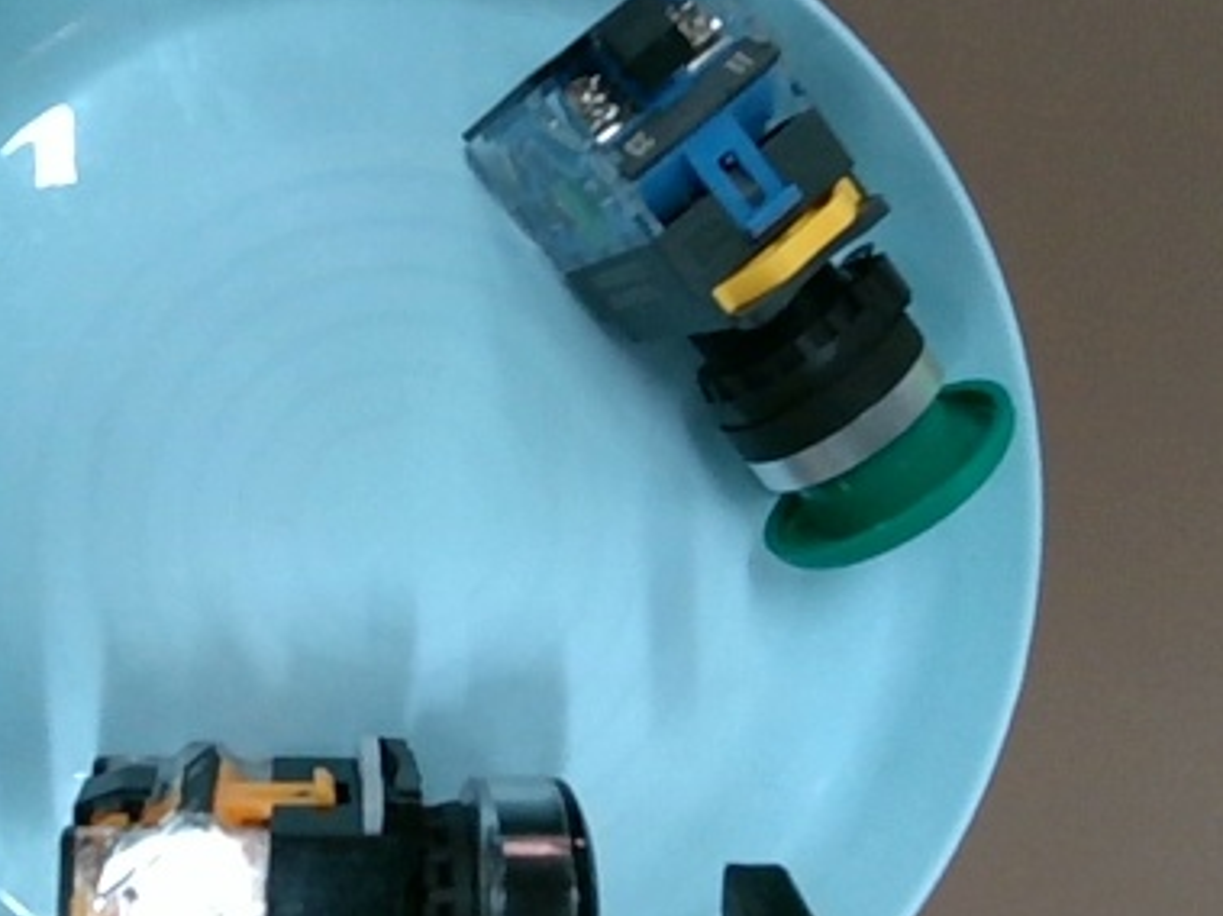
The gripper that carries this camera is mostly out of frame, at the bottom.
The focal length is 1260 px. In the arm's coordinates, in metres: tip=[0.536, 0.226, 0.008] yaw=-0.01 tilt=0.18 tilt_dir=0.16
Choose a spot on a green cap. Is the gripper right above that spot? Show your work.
Green cap: pixel (898, 485)
Where the gripper would land: (361, 899)
Offset right in the picture ~ 0.073 m
Offset up in the picture ~ 0.053 m
Picture right, in the arm's axes = (cos(yaw), sin(yaw)) = (cos(-0.01), sin(-0.01)) = (1.000, -0.010)
Picture up, in the arm's axes = (-sin(yaw), cos(yaw)) = (0.010, 1.000)
Move = offset right * picture right + offset up * picture up = 0.073 * (1.000, -0.010) + 0.053 * (0.010, 1.000) = (0.074, 0.052) m
Goal = tip + move = (0.536, 0.226) + (0.074, 0.052) = (0.610, 0.278) m
Length of the move = sqrt(0.074**2 + 0.052**2) = 0.090 m
Lined up (within 0.02 m)? 0.090 >= 0.02, so no
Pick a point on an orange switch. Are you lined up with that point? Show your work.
Orange switch: pixel (321, 914)
Where the gripper would land: (361, 899)
Offset right in the picture ~ -0.006 m
Offset up in the picture ~ 0.004 m
Picture right, in the arm's axes = (cos(yaw), sin(yaw)) = (cos(-0.01), sin(-0.01)) = (1.000, -0.010)
Picture up, in the arm's axes = (-sin(yaw), cos(yaw)) = (0.010, 1.000)
Move = offset right * picture right + offset up * picture up = -0.006 * (1.000, -0.010) + 0.004 * (0.010, 1.000) = (-0.006, 0.004) m
Goal = tip + move = (0.536, 0.226) + (-0.006, 0.004) = (0.530, 0.230) m
Length of the move = sqrt((-0.006)**2 + 0.004**2) = 0.007 m
Lined up (within 0.02 m)? 0.007 < 0.02, so yes
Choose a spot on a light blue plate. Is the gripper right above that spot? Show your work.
Light blue plate: pixel (204, 446)
Where the gripper would land: (361, 899)
Offset right in the picture ~ -0.018 m
Offset up in the picture ~ 0.060 m
Picture right, in the arm's axes = (cos(yaw), sin(yaw)) = (cos(-0.01), sin(-0.01)) = (1.000, -0.010)
Picture up, in the arm's axes = (-sin(yaw), cos(yaw)) = (0.010, 1.000)
Move = offset right * picture right + offset up * picture up = -0.018 * (1.000, -0.010) + 0.060 * (0.010, 1.000) = (-0.017, 0.060) m
Goal = tip + move = (0.536, 0.226) + (-0.017, 0.060) = (0.519, 0.286) m
Length of the move = sqrt((-0.017)**2 + 0.060**2) = 0.062 m
Lined up (within 0.02 m)? 0.062 >= 0.02, so no
